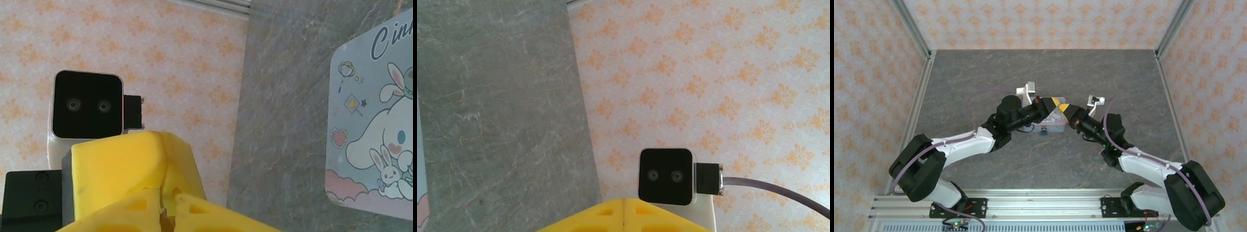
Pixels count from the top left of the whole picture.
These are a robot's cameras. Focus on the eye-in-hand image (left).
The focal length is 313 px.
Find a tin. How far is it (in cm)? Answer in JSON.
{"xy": [380, 132], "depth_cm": 20.2}
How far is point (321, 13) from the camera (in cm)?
44.8
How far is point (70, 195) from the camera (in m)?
0.113
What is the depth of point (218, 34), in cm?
85.4
